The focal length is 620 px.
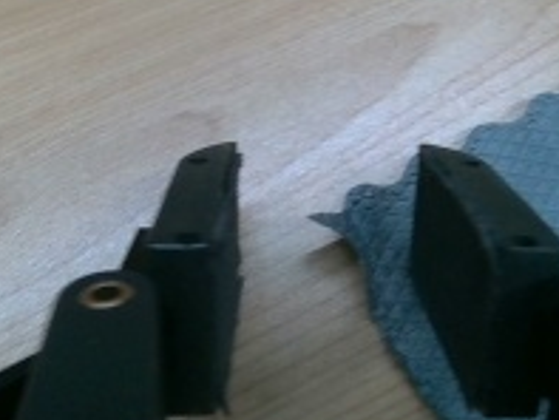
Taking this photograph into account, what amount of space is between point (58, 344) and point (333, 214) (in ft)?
0.205

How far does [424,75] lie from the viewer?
12.6 cm

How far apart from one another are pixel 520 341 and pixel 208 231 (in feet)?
0.126

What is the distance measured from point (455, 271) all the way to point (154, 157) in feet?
0.205

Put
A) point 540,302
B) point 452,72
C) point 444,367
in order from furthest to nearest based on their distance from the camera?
point 452,72 > point 444,367 > point 540,302

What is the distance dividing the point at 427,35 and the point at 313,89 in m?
0.028

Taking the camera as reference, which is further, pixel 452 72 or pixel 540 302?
pixel 452 72

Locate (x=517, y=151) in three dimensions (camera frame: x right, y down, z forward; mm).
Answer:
(46, -11, 120)

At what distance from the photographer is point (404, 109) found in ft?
0.403

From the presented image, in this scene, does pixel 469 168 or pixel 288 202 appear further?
pixel 288 202

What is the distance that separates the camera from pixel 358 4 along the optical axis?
0.431 feet

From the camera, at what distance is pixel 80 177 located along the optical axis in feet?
0.380

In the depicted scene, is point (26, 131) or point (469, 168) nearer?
point (469, 168)

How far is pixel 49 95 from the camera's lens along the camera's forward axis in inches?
4.78

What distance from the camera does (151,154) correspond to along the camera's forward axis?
0.118 meters

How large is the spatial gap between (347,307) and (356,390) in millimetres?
14

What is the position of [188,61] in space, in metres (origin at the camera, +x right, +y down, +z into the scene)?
(-0.019, -0.031, 0.125)

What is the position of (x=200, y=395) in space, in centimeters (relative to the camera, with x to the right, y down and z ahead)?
(-1.0, 2.3, 7.7)

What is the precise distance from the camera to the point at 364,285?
11.0 cm

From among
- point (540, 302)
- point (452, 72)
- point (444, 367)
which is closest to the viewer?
point (540, 302)

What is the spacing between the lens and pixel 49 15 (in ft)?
0.420

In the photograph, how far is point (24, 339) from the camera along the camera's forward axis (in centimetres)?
10.6

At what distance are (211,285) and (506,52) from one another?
0.089m
